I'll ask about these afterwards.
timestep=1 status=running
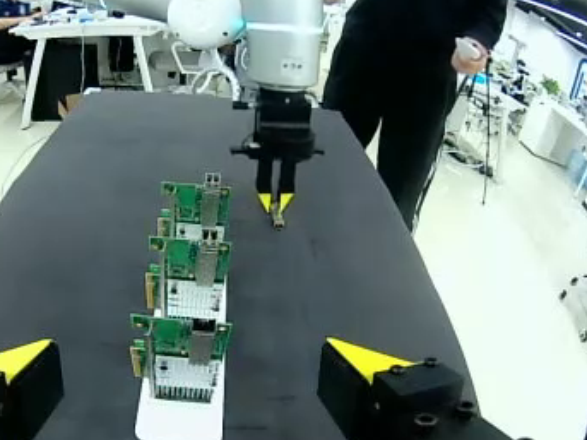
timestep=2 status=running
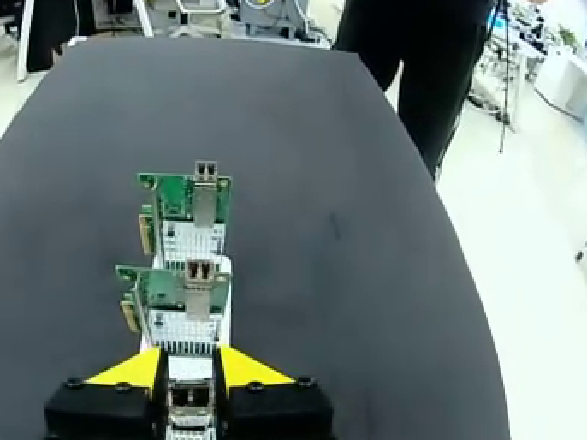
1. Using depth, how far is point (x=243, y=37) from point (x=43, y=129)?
About 232.9 centimetres apart.
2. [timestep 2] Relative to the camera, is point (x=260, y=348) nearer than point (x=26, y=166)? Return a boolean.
true
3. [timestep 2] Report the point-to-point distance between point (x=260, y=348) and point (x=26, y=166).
roughly 39.5 centimetres
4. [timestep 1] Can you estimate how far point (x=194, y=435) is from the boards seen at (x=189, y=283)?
Looks like 14.5 centimetres.
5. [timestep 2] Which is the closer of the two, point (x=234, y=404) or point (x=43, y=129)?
Looks like point (x=234, y=404).
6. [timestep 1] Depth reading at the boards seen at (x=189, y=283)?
About 29.0 centimetres from the camera.
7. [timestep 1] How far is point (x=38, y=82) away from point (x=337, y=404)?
Approximately 283.5 centimetres.
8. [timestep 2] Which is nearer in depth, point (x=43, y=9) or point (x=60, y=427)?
It looks like point (x=60, y=427) is nearer.
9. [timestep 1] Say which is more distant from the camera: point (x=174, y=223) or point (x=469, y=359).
Probably point (x=469, y=359).
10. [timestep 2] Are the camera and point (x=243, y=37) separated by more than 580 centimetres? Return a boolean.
false
